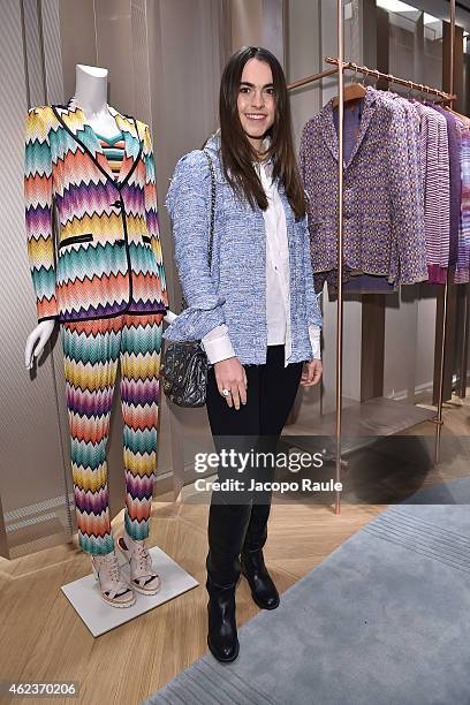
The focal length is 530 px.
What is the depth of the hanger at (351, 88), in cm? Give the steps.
Endpoints: (331, 100), (366, 88)
True size: about 15.5 cm
Size in the image = sqrt((366 - 331)^2 + (100 - 88)^2) = 37 px
Distance = focal length * true size / size in the image = 530 * 15.5 / 37 = 222.0 cm
